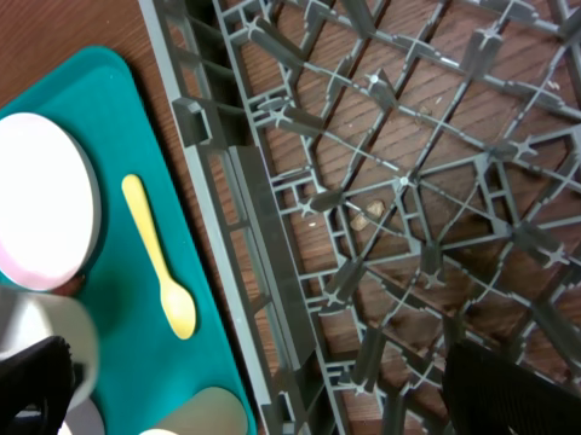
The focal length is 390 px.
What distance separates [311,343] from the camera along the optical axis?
29.5 cm

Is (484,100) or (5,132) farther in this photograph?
(5,132)

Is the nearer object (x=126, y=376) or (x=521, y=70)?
(x=521, y=70)

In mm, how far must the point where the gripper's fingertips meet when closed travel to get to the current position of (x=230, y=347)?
260

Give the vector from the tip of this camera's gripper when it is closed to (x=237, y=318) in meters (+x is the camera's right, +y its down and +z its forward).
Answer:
(-0.023, 0.025, 0.135)

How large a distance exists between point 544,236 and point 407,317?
0.11 metres

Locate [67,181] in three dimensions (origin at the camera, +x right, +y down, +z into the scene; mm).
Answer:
(-229, -37, 383)

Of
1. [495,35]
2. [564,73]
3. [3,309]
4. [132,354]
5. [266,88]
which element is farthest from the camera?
[132,354]

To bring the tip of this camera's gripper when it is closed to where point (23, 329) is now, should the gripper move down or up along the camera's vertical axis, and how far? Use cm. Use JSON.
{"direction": "down", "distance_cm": 3.9}

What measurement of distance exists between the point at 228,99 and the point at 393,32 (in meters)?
0.13

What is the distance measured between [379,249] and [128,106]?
0.26 meters

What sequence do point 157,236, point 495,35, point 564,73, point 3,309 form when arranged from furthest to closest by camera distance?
point 157,236
point 564,73
point 3,309
point 495,35

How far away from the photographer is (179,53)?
0.24m

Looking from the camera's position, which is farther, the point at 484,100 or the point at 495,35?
the point at 484,100

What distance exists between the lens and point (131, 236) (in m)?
0.37

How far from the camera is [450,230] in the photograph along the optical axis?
272 mm

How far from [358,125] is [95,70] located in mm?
257

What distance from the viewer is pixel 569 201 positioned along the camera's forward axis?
24.8 centimetres

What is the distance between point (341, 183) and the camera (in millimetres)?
288

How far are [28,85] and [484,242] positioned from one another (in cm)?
45.3

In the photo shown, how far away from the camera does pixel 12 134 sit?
390 millimetres

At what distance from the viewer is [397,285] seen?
0.29 meters

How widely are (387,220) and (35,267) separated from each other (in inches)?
14.73

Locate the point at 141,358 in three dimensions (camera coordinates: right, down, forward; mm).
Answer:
(-151, 142, 384)

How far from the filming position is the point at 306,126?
249 mm

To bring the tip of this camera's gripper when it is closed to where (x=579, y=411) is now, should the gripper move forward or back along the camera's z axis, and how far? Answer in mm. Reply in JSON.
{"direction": "back", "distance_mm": 30}

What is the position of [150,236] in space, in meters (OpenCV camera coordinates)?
(-0.128, 0.017, 0.350)
